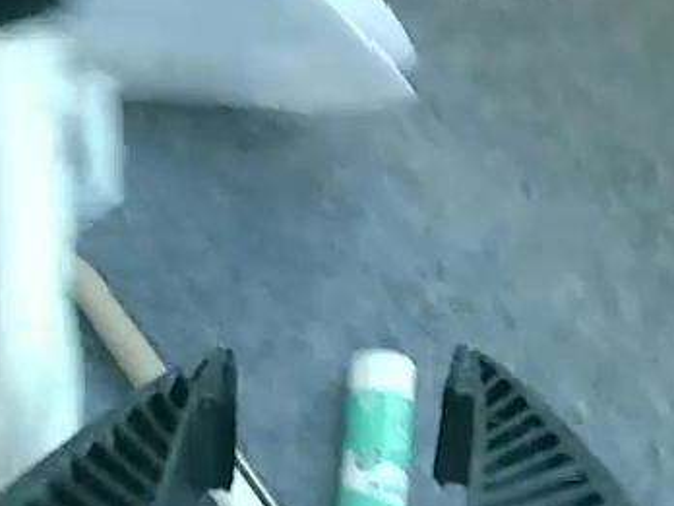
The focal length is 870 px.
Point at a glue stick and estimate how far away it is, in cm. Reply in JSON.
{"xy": [372, 497], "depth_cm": 24.1}
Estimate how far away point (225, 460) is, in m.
0.124
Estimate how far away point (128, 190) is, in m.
0.309
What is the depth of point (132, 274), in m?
0.293
